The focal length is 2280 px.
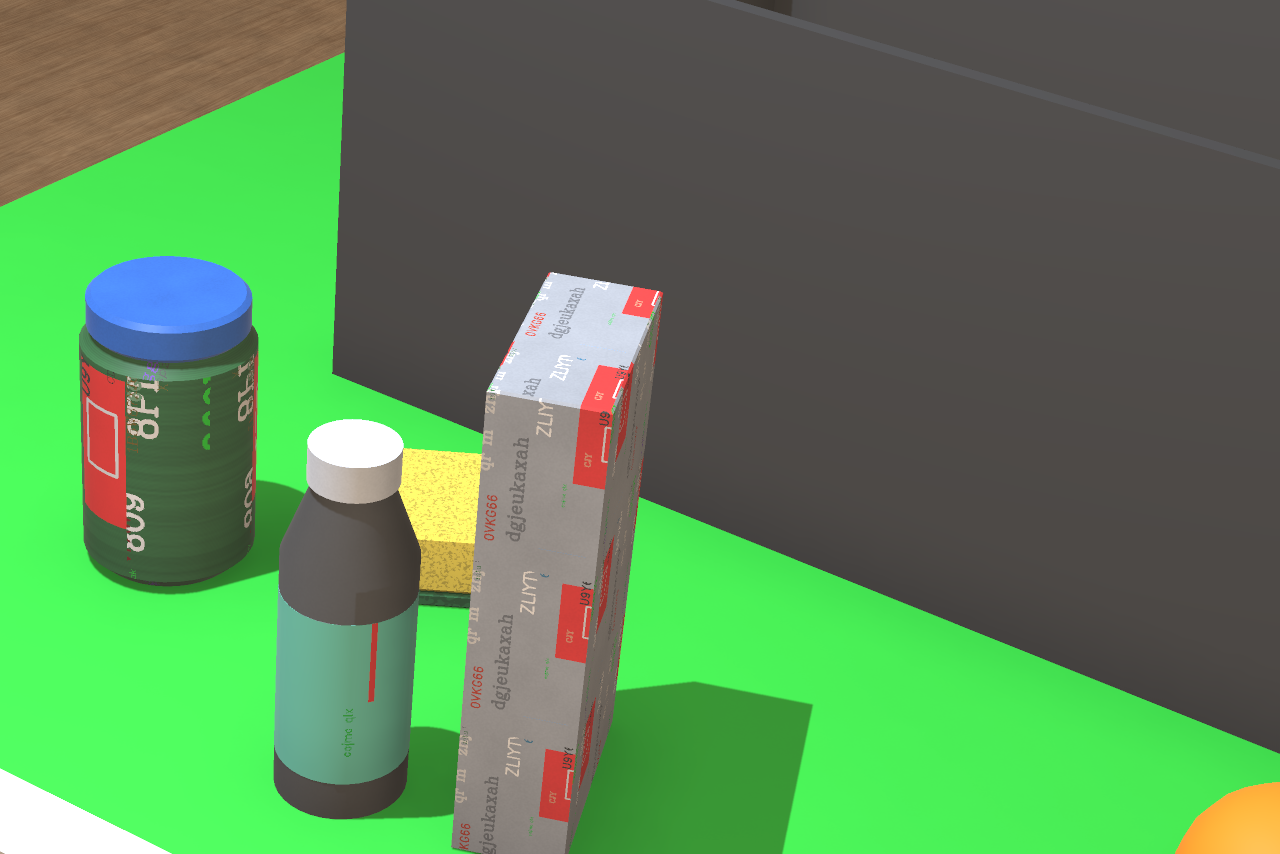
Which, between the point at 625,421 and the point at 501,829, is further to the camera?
the point at 501,829

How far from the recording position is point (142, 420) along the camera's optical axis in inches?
32.54

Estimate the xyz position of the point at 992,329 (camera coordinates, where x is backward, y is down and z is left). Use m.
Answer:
(-0.842, -0.036, -0.130)

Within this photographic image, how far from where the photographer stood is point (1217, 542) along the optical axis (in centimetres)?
82.8

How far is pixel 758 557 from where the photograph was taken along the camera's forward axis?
929 mm

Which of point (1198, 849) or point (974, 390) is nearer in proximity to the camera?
point (1198, 849)

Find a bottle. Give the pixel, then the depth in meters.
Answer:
(346, 628), 0.725 meters

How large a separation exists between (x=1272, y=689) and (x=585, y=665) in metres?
0.282

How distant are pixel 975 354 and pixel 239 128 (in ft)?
1.793

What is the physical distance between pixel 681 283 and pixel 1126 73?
0.395 m

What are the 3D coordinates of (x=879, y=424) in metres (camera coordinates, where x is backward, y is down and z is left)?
(-0.884, -0.001, -0.093)

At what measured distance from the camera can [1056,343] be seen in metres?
0.830

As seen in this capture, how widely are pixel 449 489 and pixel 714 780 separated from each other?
0.167 metres

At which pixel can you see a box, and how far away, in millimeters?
(552, 562), 694 millimeters

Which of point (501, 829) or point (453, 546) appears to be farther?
point (453, 546)

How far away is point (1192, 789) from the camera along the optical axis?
0.825 metres

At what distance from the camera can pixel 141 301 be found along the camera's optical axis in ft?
2.711

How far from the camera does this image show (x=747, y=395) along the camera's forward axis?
2.989 feet

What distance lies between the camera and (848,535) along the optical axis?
2.993 ft
